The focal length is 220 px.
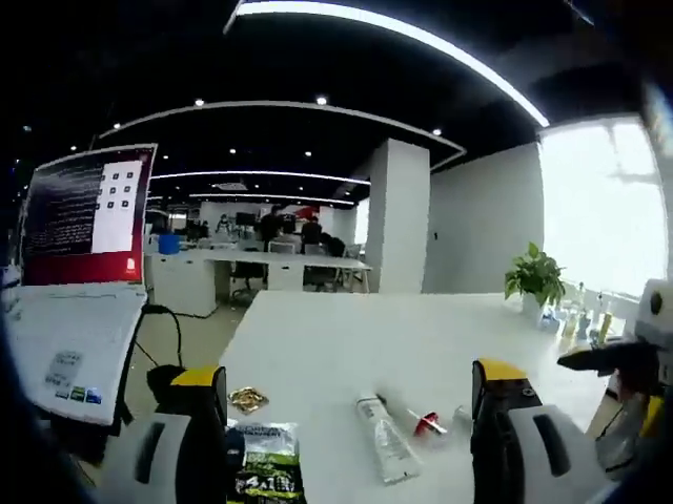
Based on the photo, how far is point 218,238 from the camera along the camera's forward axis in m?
4.521

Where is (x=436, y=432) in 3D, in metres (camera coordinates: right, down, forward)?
(0.137, 0.253, 0.246)

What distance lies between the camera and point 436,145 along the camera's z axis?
299.4 cm

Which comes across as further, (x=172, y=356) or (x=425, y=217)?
(x=425, y=217)

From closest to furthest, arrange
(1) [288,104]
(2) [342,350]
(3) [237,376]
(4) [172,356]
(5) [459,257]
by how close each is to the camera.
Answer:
1. (3) [237,376]
2. (2) [342,350]
3. (4) [172,356]
4. (1) [288,104]
5. (5) [459,257]

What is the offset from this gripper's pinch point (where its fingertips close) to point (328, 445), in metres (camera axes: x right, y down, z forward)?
(-0.024, 0.208, 0.116)

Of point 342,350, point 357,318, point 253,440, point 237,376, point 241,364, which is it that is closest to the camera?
point 253,440

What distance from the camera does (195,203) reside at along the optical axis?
4.662 metres

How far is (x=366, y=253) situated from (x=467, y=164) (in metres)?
2.253

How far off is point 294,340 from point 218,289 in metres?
2.559

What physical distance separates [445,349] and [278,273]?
2010 millimetres

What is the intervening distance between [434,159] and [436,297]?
3.229 meters

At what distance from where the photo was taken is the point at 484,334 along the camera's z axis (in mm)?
674

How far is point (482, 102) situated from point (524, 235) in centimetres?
170.5

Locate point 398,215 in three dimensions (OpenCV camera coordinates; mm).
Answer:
(677, -663, 2839)

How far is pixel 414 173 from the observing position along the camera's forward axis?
110.75 inches

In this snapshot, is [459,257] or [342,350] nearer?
[342,350]

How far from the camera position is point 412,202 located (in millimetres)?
2863

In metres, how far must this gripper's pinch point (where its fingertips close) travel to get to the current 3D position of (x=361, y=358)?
0.436

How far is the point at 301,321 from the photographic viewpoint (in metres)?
0.728

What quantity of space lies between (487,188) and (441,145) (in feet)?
3.402

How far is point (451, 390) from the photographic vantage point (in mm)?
378

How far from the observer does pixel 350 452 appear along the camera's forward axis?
23.1cm

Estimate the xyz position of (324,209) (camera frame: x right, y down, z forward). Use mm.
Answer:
(-536, -1347, 5177)

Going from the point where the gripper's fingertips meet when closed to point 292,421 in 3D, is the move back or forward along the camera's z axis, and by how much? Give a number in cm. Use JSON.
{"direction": "forward", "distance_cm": 15.9}

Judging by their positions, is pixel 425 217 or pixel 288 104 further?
pixel 425 217

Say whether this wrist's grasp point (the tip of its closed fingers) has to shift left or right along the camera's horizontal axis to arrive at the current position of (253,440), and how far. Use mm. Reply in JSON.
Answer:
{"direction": "left", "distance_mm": 130}
